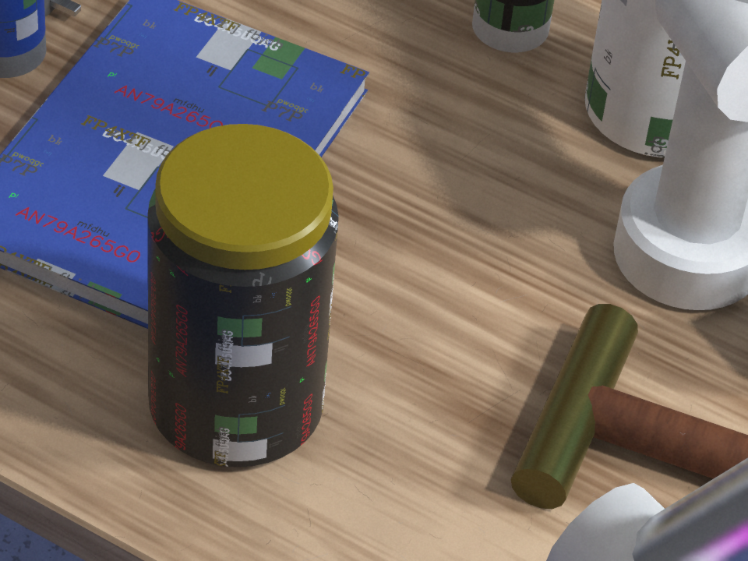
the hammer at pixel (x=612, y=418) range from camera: 1.15m.
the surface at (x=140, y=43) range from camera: 1.31m.
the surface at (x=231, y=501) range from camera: 1.13m.
